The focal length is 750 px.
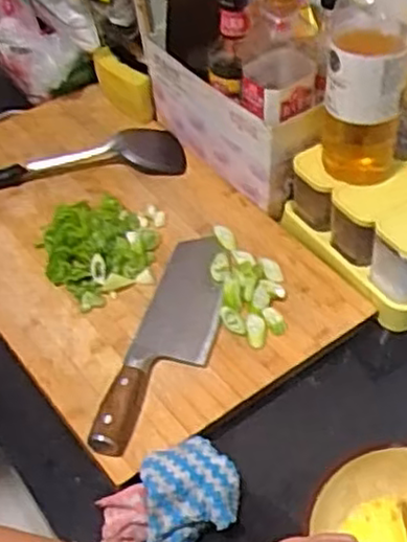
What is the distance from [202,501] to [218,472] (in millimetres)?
29

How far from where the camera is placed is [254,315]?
0.780 m

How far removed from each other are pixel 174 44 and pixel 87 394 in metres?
0.424

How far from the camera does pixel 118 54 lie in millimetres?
1011

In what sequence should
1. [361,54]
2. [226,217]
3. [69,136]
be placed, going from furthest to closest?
[69,136]
[226,217]
[361,54]

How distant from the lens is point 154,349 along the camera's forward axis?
0.746m

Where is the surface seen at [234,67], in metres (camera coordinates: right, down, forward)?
(0.035, -0.222, 0.843)

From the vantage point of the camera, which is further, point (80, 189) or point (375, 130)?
point (80, 189)

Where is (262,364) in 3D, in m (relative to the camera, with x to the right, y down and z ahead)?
(0.059, 0.094, 0.745)

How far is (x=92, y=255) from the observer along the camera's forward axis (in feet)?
2.709

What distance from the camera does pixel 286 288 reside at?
81.1 centimetres

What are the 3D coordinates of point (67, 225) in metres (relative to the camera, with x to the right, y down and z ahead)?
(-0.152, -0.050, 0.854)

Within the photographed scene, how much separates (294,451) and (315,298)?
0.217 metres

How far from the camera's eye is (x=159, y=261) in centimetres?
84.3

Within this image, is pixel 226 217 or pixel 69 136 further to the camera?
pixel 69 136

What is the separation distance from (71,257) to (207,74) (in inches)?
9.93

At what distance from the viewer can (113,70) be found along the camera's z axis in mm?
980

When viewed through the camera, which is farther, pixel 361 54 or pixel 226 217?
pixel 226 217

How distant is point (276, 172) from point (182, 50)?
0.179 m

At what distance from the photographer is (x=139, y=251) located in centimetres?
83.5

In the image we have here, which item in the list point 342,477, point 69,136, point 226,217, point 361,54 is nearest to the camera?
point 342,477

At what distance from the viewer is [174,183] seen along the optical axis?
922 mm

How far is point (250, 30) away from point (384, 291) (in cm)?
29.9
